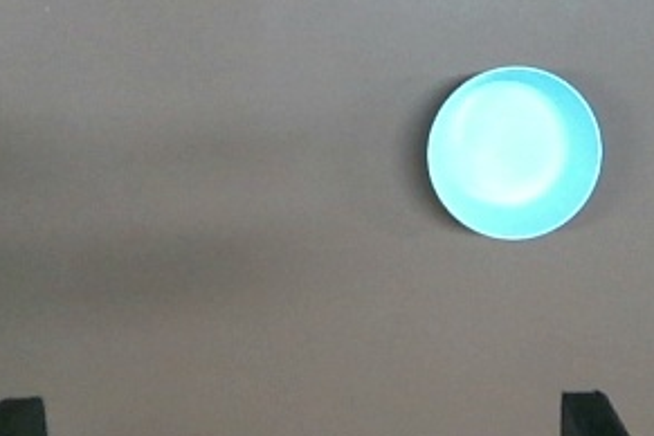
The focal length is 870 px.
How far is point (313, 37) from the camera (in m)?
0.633
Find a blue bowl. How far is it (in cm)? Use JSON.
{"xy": [515, 144], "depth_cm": 63.6}
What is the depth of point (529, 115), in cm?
63.2
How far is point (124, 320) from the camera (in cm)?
65.5
